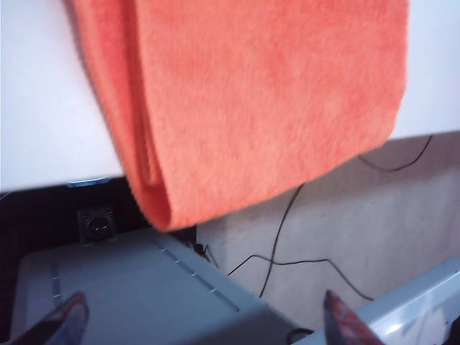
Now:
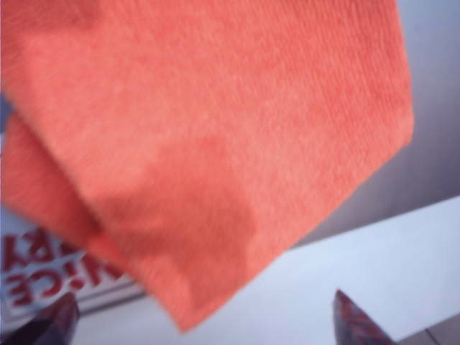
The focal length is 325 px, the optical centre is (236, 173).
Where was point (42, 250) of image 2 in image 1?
out of view
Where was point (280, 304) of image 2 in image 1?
out of view
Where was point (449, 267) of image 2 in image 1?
[444, 51]
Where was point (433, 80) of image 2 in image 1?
out of view
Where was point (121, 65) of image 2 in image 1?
out of view
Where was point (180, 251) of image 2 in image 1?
out of view
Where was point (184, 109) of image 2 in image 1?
out of view
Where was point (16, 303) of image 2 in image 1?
out of view
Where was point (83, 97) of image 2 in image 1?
out of view
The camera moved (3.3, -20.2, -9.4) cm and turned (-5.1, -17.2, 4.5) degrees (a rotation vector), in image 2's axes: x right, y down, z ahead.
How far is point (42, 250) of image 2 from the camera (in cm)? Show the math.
Same point in image 1: out of view, so can't triangulate
Depth by eye ≈ 14.6 cm
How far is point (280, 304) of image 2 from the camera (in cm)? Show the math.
Same point in image 1: out of view, so can't triangulate
Depth by eye ≈ 22.5 cm
